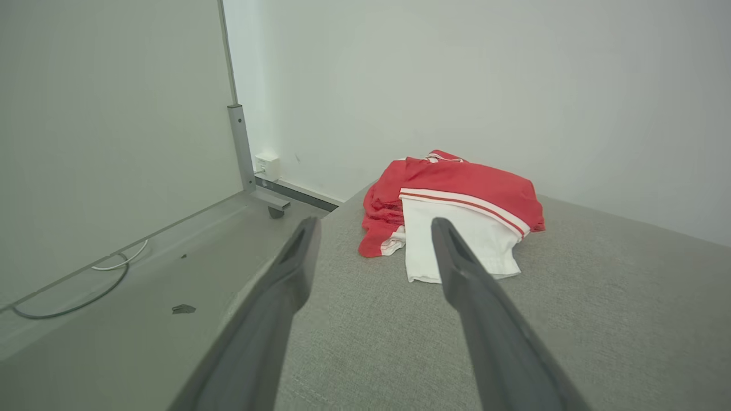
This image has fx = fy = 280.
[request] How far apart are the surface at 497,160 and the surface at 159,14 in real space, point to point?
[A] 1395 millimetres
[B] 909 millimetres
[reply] B
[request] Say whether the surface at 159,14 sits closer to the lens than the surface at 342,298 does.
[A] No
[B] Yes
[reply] A
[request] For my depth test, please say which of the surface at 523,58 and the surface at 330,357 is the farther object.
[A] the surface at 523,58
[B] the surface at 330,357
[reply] A
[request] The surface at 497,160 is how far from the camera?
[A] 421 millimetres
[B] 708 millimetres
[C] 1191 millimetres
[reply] B
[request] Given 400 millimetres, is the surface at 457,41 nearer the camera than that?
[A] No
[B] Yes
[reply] A
